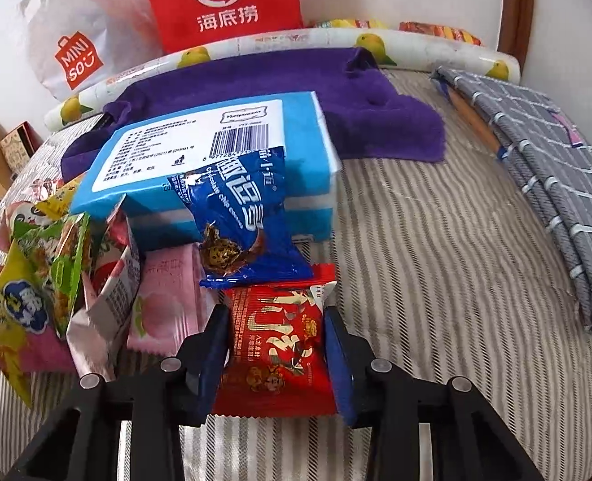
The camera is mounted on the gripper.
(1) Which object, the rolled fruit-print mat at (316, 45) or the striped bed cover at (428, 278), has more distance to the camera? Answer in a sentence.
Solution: It would be the rolled fruit-print mat.
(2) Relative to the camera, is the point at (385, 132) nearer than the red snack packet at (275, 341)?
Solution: no
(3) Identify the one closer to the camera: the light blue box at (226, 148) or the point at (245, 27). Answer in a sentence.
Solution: The light blue box at (226, 148) is the nearer one.
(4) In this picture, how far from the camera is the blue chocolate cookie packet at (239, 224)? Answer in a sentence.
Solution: Its depth is about 4.4 in.
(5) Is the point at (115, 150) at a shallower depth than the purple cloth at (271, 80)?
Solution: yes
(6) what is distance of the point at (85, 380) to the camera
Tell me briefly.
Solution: Depth: 2.2 in.
